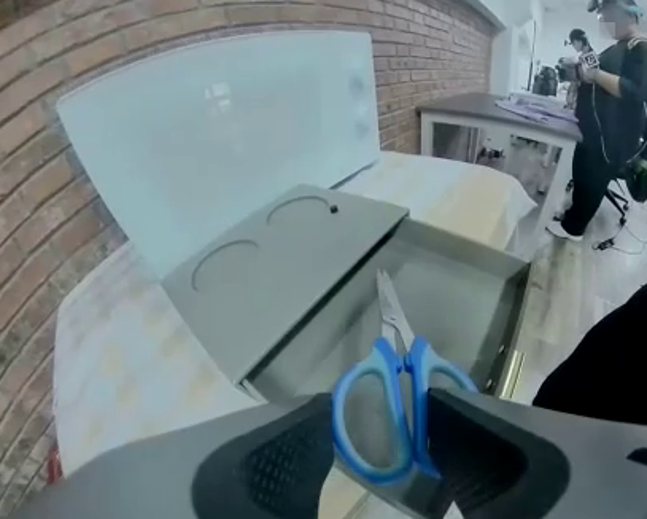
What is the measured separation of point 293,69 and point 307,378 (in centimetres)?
38.5

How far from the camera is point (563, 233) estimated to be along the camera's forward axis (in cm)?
105.5

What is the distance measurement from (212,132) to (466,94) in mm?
1928

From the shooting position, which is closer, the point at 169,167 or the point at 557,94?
the point at 169,167

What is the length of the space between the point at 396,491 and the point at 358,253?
0.648ft

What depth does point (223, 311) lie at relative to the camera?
0.702ft

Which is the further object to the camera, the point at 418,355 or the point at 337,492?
the point at 337,492

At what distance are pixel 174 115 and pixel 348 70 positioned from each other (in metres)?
0.288

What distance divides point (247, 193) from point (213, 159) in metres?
0.063

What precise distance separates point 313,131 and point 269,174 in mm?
104

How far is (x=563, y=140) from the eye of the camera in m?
0.629

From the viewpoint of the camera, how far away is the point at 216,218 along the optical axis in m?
0.308

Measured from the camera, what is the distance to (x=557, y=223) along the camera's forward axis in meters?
1.124

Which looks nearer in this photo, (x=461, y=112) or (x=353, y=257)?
(x=353, y=257)

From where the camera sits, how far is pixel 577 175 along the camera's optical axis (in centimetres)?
85.6

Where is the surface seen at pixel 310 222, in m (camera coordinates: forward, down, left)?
(0.288, -0.044, 0.016)

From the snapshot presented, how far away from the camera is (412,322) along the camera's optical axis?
20.3cm

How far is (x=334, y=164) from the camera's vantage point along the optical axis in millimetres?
420

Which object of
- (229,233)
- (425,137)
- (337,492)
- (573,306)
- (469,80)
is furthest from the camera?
(469,80)

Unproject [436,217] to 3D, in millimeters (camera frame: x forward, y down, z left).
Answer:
(323, -64, -162)

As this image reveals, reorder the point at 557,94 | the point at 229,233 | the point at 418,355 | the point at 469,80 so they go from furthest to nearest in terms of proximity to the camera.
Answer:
the point at 557,94
the point at 469,80
the point at 229,233
the point at 418,355

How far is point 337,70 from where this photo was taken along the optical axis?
1.131ft

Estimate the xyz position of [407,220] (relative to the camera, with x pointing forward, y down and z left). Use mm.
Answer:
(261, -46, -95)
